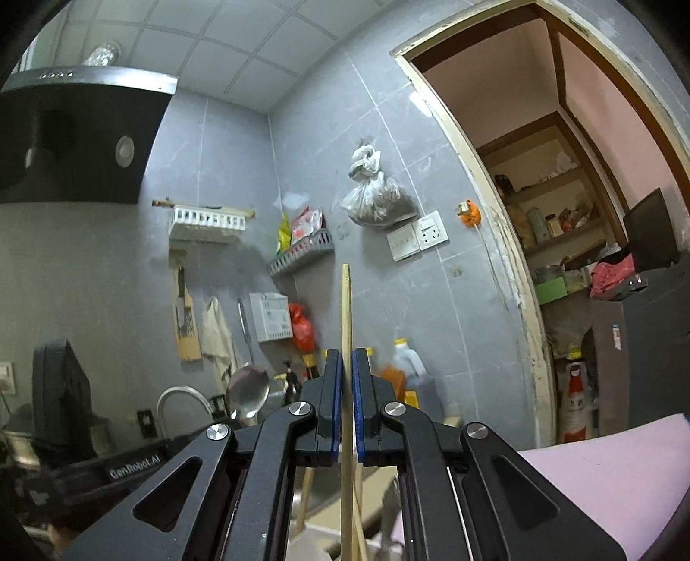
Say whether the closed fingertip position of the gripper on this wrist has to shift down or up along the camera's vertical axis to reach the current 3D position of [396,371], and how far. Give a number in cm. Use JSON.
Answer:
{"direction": "down", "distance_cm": 17.4}

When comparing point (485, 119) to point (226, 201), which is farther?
point (485, 119)

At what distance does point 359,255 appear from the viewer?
2.740 feet

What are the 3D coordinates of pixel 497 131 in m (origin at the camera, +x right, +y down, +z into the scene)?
(1.162, -1.174, 1.478)

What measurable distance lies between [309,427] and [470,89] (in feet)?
7.07

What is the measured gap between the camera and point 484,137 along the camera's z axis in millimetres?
1554

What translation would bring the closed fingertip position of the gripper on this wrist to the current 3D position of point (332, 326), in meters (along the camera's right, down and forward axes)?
(-0.034, 0.096, 0.788)

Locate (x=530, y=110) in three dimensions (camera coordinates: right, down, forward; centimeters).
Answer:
(139.8, -131.9, 125.6)

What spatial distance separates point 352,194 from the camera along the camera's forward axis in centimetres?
73.7

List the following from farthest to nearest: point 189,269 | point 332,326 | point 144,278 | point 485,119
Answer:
point 485,119 > point 332,326 > point 189,269 > point 144,278

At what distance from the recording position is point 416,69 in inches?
26.98

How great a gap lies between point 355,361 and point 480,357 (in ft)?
1.94

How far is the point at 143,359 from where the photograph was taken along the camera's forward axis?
1.850 ft

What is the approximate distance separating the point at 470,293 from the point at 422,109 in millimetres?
577

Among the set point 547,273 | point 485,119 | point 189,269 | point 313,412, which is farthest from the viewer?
point 485,119

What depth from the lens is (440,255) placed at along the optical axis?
0.66m

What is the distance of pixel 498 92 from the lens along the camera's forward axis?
52.55 inches

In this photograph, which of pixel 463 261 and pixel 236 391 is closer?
pixel 236 391

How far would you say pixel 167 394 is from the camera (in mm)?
463

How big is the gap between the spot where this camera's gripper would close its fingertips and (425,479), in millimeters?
82

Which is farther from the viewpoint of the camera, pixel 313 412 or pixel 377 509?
pixel 377 509

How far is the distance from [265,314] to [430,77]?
68.37 inches

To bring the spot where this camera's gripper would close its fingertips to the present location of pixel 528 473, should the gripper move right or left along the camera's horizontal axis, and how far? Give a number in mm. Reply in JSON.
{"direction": "right", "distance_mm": 47}

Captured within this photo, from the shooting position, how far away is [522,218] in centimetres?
150.7

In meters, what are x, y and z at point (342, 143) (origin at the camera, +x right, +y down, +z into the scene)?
(0.002, -0.537, 0.879)

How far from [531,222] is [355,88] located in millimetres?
1446
